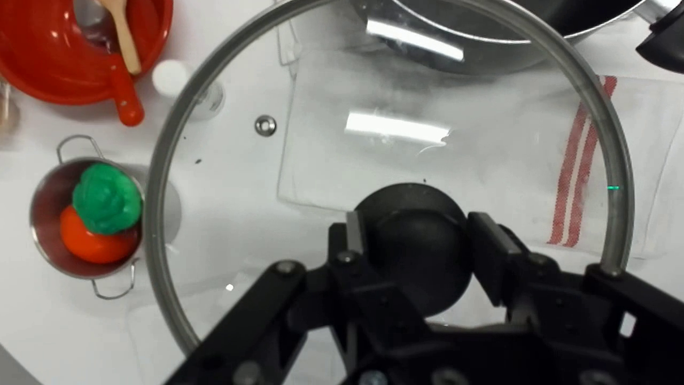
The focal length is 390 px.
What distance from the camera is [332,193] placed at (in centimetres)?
37.6

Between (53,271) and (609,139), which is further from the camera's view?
(53,271)

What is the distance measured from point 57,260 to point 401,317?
14.42 inches

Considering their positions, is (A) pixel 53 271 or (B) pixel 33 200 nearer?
(B) pixel 33 200

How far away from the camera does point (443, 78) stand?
14.50 inches

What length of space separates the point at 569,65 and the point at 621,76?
0.232 m

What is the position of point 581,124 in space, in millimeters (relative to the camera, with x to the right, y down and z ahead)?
(219, -63, 359)

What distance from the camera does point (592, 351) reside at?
0.266 ft

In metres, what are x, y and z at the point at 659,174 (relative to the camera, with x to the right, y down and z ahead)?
(0.287, -0.018, 0.355)

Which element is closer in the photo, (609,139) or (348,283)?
(348,283)

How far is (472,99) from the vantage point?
1.204ft

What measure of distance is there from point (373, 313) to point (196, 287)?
341mm

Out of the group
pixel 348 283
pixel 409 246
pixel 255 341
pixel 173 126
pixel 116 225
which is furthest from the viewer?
pixel 116 225

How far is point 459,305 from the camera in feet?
1.204

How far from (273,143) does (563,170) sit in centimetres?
27.2

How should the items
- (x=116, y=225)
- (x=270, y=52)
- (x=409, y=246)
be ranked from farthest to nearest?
(x=270, y=52) > (x=116, y=225) > (x=409, y=246)

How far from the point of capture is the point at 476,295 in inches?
14.43

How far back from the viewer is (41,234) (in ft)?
1.132

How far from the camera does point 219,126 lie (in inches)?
15.16

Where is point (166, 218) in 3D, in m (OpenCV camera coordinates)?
(-0.173, 0.025, 0.386)

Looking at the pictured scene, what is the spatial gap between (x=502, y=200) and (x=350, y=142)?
0.152 m

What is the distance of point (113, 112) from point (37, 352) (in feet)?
0.844

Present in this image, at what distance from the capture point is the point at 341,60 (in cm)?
37.4
